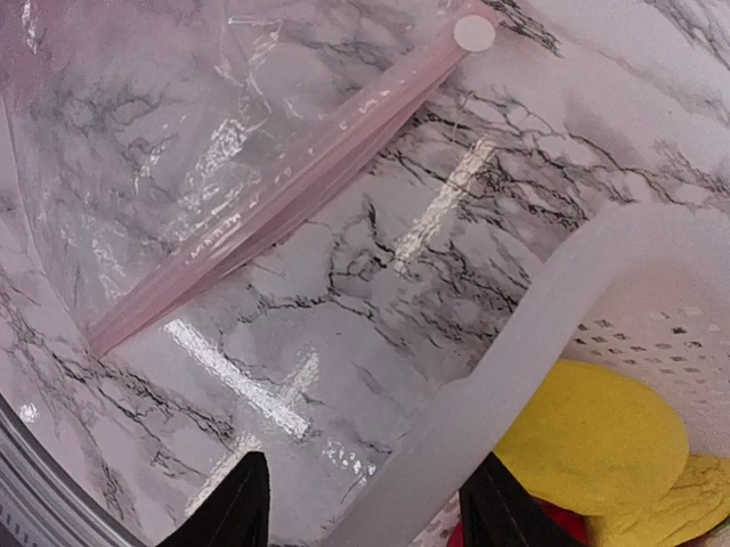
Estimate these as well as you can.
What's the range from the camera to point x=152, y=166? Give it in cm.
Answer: roughly 18.1 centimeters
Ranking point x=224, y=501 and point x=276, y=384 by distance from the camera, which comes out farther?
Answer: point x=276, y=384
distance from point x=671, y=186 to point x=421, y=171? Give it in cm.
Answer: roughly 14.6 centimeters
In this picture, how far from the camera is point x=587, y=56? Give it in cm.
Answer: roughly 16.9 centimeters
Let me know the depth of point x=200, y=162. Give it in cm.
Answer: roughly 18.0 centimeters
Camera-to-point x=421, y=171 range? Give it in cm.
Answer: roughly 17.5 centimeters
